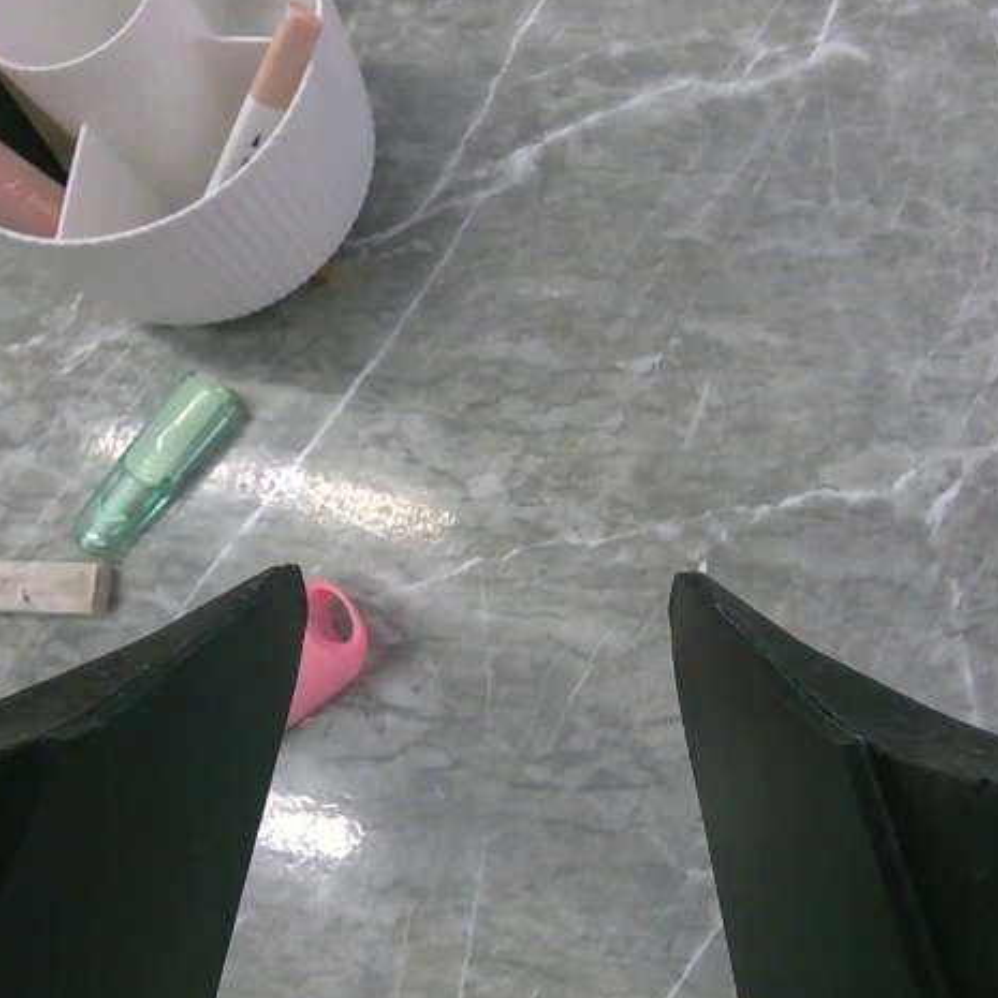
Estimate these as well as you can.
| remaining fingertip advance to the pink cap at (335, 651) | 6 cm. |
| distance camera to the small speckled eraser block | 33 cm. |
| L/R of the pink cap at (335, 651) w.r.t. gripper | Left. |
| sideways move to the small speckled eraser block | Left by 18 cm. |
